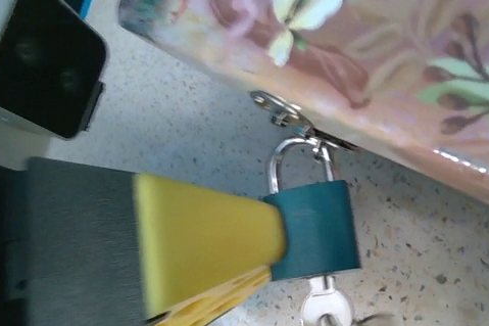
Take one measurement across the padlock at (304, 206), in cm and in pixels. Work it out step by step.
True size ≈ 1.9 cm
Edges: (279, 209), (349, 201)
Apparent size = √((349 − 279)² + (209 − 201)²) = 70 px
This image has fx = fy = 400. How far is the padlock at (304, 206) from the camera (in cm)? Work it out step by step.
Depth = focal length × true size ÷ apparent size = 400 × 1.9 ÷ 70 = 10.9 cm
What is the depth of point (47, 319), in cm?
9.5
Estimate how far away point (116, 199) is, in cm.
9.7
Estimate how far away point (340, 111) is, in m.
0.087
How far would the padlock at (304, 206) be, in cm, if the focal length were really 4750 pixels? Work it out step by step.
Depth = focal length × true size ÷ apparent size = 4750 × 1.9 ÷ 70 = 128.9 cm
